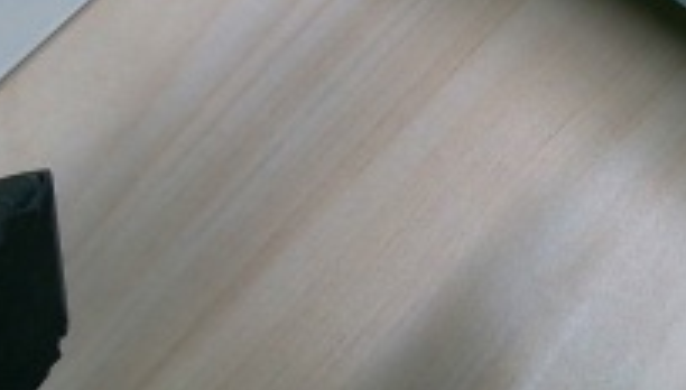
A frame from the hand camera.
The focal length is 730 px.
Question: What's the as-the-crow-flies distance from the surface at column 680, row 122 to the surface at column 519, row 321 (meters)? Digits only.
Answer: 0.059

Question: What's the as-the-crow-flies distance from the surface at column 553, row 297 to the surface at column 512, row 310 (meters)? Digits only.
Answer: 0.009

Question: What's the as-the-crow-flies distance from the surface at column 186, row 193 to the surface at column 519, row 193 (meters)? Digits only.
Answer: 0.069

Question: Check whether the distance from the camera to the surface at column 680, row 122 exceeds 0.4 meters. (yes/no)
Answer: No.

